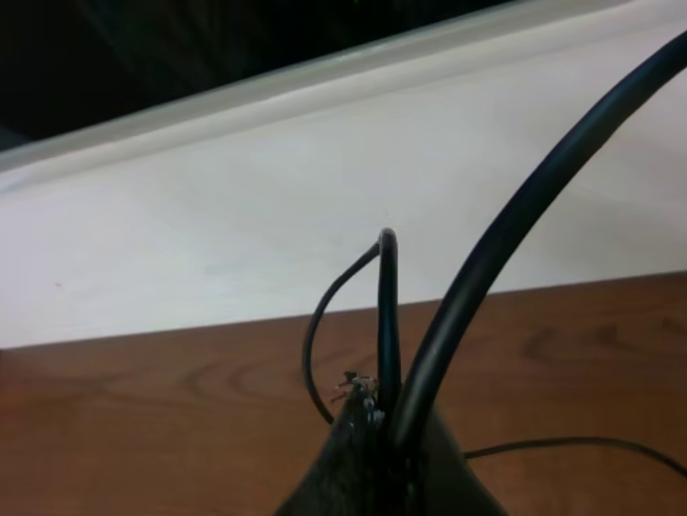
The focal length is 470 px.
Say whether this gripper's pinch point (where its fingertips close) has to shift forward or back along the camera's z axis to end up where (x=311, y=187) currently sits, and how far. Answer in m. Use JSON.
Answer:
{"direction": "forward", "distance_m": 0.441}

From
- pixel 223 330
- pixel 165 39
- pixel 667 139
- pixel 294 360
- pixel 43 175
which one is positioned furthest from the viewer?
pixel 223 330

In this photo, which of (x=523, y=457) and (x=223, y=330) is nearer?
(x=523, y=457)

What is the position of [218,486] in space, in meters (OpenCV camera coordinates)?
(-0.171, 0.315, 0.655)

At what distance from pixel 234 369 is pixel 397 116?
0.505 m

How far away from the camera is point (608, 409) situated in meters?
0.508

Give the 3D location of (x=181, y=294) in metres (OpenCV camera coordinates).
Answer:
(-0.257, 0.059, 0.767)

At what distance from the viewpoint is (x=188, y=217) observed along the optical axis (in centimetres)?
60.7

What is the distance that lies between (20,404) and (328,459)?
1.076 meters

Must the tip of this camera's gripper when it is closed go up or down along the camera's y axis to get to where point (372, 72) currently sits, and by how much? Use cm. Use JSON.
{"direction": "up", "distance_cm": 20.2}

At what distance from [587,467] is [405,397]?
52.3cm

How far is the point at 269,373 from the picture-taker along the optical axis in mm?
733

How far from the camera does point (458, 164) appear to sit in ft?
1.575

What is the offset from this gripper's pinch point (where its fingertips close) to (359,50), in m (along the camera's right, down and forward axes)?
(0.008, -0.229, 0.340)

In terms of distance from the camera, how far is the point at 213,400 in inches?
29.33

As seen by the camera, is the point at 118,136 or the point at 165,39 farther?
the point at 118,136

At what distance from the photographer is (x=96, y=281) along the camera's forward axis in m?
0.765

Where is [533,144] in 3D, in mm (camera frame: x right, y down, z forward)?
(190, -114, 448)

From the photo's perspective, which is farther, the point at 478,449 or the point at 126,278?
the point at 126,278

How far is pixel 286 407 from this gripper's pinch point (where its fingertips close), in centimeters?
62.4

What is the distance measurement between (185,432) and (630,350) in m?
0.640

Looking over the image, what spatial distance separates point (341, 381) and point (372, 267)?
17.4 centimetres

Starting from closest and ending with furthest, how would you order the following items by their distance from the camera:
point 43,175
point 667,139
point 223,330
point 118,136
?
1. point 667,139
2. point 118,136
3. point 43,175
4. point 223,330

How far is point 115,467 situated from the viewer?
748 mm

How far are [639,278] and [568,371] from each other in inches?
6.45

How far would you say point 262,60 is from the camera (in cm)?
48.6

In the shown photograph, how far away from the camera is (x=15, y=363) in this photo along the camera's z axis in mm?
1010
